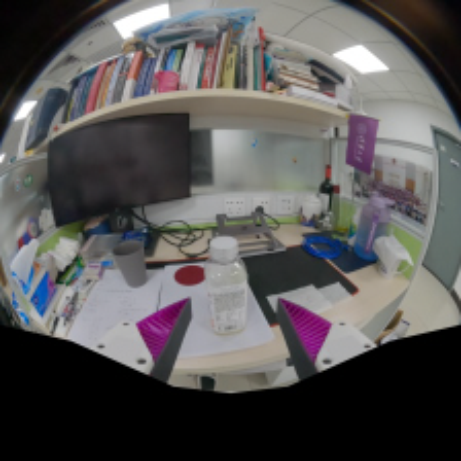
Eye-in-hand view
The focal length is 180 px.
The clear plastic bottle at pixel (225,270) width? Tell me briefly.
5.1 cm, roughly.
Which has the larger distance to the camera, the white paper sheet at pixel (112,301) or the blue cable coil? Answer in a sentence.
I'd go with the blue cable coil.
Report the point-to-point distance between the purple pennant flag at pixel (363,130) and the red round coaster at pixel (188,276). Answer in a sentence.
My estimate is 70.8 cm.
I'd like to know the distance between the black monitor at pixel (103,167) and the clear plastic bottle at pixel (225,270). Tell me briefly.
roughly 52.4 cm
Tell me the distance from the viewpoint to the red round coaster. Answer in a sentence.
That's 45.3 cm.
